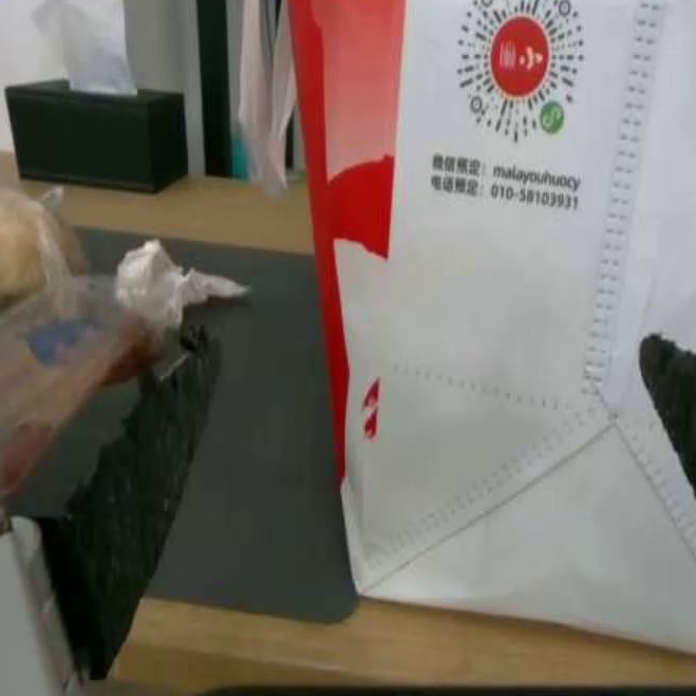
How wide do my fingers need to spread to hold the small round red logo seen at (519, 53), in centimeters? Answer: About 2.0 cm
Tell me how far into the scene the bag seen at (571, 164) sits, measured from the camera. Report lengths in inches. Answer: About 7.5 in
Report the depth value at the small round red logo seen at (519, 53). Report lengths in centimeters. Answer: About 18.6 cm
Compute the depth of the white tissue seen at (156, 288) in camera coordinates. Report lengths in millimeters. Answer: About 462 mm
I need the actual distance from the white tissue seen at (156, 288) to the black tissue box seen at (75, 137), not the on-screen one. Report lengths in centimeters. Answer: About 39.8 cm
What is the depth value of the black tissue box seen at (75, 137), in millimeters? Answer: About 725 mm
